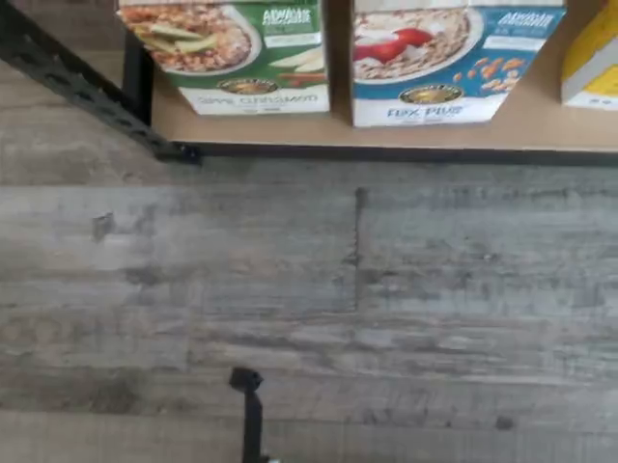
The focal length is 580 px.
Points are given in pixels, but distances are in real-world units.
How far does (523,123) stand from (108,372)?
0.496m

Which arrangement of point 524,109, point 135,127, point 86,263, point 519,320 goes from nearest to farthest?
point 135,127 → point 524,109 → point 519,320 → point 86,263

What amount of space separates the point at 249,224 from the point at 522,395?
0.337 m

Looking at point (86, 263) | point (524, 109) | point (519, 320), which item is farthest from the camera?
point (86, 263)

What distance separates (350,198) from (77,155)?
30.7 centimetres

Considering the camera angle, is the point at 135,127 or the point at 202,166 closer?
the point at 135,127

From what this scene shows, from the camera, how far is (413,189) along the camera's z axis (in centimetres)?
62.1

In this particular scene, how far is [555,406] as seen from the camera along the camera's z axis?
59.8 cm

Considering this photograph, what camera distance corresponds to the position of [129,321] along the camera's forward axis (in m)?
0.637

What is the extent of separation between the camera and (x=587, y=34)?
0.490 metres

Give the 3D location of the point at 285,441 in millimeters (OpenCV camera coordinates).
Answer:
(-34, 210, 617)

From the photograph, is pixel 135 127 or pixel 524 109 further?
pixel 524 109

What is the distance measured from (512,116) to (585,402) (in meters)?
0.299

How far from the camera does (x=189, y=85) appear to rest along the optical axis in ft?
1.545

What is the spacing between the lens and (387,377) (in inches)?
24.08

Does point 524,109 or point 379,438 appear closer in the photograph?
point 524,109

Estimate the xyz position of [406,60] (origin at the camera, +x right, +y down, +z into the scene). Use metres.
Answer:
(0.062, -0.127, 0.407)

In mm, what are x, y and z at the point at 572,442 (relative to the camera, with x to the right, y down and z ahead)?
(259, 203, 595)

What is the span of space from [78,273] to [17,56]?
0.349 metres

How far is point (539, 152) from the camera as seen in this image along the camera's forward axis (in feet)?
1.824

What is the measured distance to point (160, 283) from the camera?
63.6cm

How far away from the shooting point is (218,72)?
1.456 feet

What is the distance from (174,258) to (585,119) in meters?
0.435
